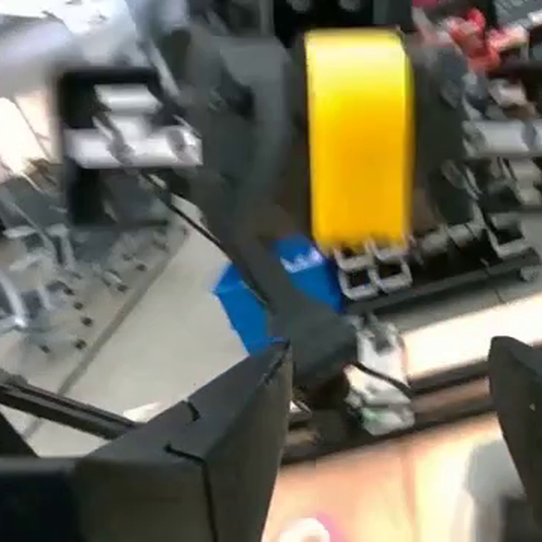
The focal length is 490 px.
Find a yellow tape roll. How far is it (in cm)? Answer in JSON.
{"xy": [359, 62], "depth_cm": 9.4}
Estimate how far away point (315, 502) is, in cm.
49.0
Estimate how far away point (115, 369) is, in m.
2.789
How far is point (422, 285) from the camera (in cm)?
222.4
